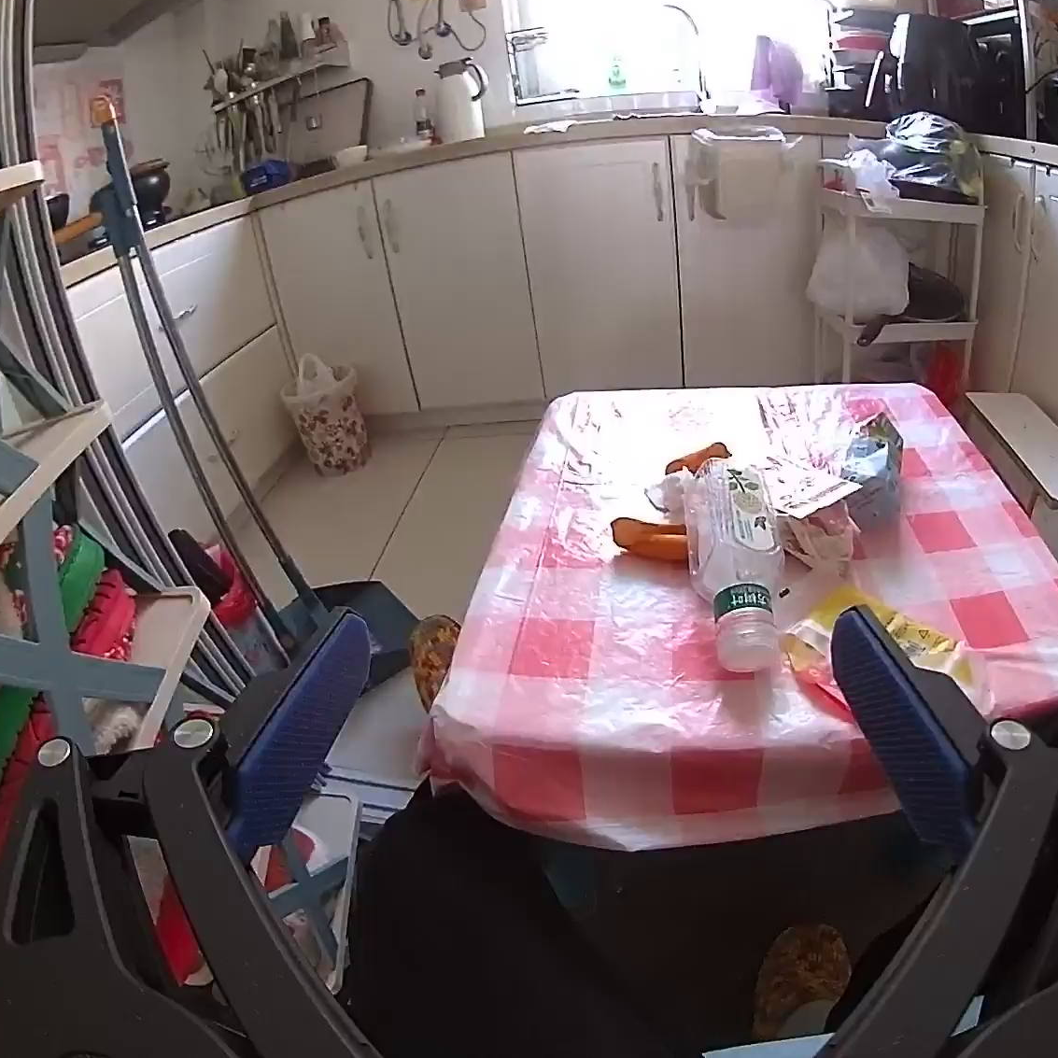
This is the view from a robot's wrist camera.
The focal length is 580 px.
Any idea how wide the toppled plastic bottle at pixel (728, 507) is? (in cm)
roughly 6.7 cm
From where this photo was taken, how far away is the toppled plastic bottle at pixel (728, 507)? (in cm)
Around 40.8 cm.
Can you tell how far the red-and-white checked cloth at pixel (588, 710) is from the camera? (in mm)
Somewhere near 340 mm.
